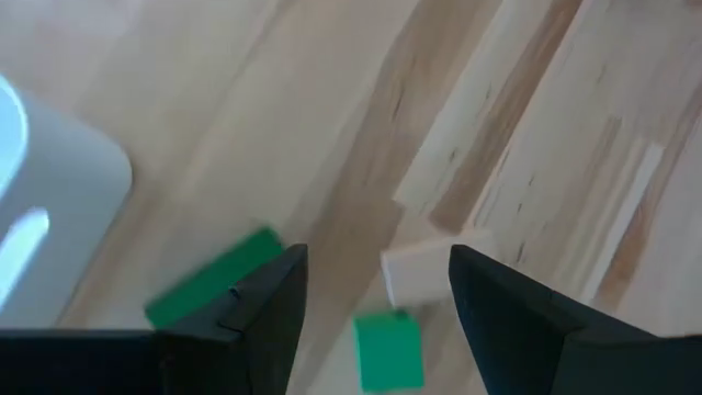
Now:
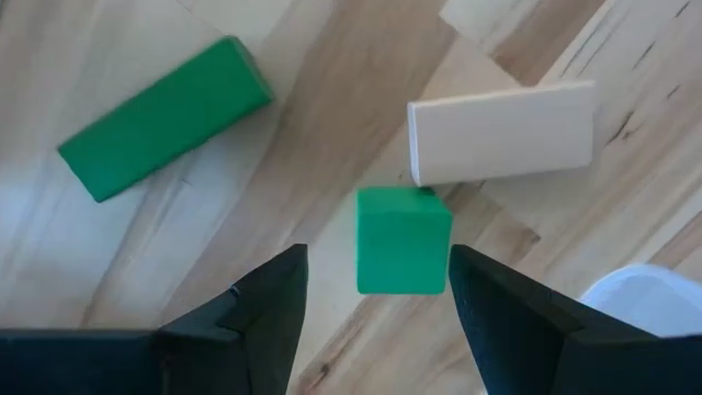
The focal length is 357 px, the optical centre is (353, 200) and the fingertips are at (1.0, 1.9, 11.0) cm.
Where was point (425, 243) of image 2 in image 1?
[404, 348]
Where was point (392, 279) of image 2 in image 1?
[386, 379]
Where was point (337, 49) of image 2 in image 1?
[331, 225]
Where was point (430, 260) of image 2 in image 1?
[410, 361]
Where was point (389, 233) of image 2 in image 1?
[380, 344]
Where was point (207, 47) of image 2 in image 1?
[253, 235]
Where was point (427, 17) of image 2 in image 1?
[384, 200]
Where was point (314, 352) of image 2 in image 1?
out of view
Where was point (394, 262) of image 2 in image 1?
[386, 366]
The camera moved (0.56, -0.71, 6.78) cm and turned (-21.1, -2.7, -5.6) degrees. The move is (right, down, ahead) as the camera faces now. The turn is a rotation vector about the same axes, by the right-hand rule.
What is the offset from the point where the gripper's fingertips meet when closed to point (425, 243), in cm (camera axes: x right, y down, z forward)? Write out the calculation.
In image 1: (404, 348)
Lens distortion: small, but the point shifts too little to triangulate reliably
Depth by eye ≈ 11.5 cm
Right of the camera = (x - centre x) · depth / focal length = (425 - 353) · 11.5 / 357 = 2.3 cm
Down from the camera = (y - centre y) · depth / focal length = (243 - 200) · 11.5 / 357 = 1.4 cm
Offset = (right, down, depth) - fingertips = (2.3, 1.4, 11.5) - (1.0, 1.9, 11.0) = (1.3, -0.5, 0.5) cm
Between the fingers? maybe
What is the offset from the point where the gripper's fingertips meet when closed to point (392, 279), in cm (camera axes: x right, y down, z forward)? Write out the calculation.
In image 1: (386, 379)
Lens distortion: small
With the camera's turn undone = (386, 379) rotated by (21.1, 2.7, 5.6) degrees = (389, 238)
Shift in y = 238 - 279 = -41 px
Pixels from centre = 238 - 200 = 38 px
Depth = (focal length · move down - pixels from centre · move ahead) / shift = (357 · (-0.71) - 38 · 6.78) / (-41) = (-253.47 - 257.64) / (-41) = -511.11 / (-41) = 12.5 cm
Right of the camera = (x - centre x) · depth / focal length = (392 - 353) · 12.5 / 357 = 1.4 cm
Down from the camera = (y - centre y) · depth / focal length = (279 - 200) · 12.5 / 357 = 2.8 cm
Offset = (right, down, depth) - fingertips = (1.4, 2.8, 12.5) - (1.0, 1.9, 11.0) = (0.4, 0.9, 1.5) cm
Between the fingers? maybe
